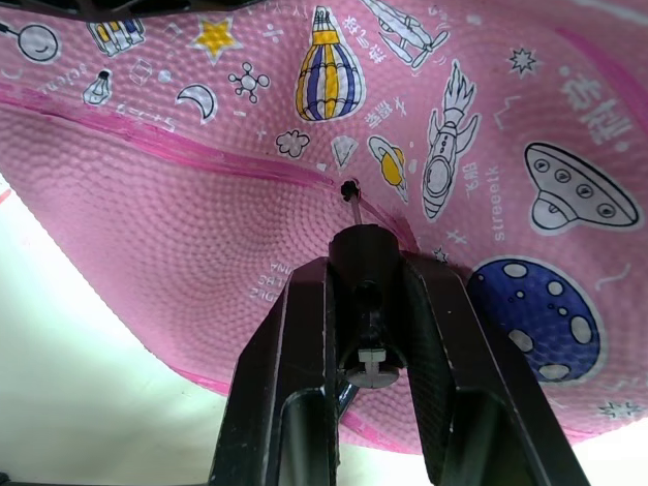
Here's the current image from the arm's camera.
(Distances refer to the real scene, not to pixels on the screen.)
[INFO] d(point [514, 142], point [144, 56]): 2.8 inches.
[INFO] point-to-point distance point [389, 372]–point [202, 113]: 2.6 inches.
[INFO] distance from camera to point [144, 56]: 3.1 inches.
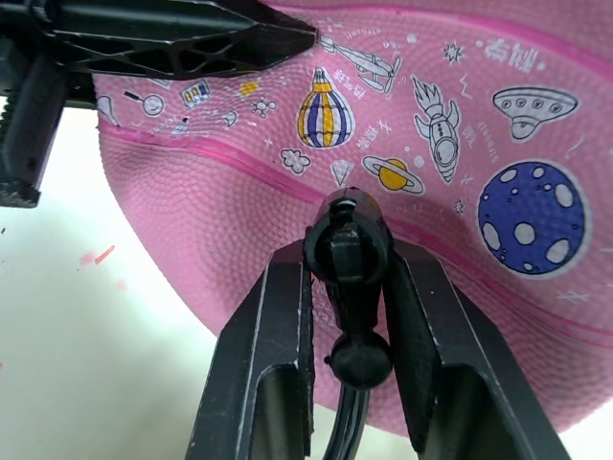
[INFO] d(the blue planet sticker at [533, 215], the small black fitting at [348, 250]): 1.7 inches.
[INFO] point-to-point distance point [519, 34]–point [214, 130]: 3.4 inches.
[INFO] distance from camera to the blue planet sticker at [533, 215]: 3.4 inches.
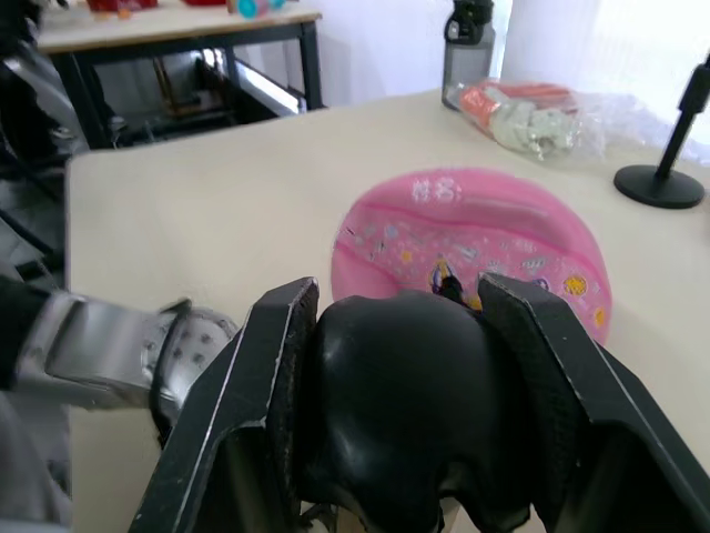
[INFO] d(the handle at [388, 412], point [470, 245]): 9.0 inches.
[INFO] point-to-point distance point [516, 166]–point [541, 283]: 16.0 inches.
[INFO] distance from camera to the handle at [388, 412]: 2.5 inches.
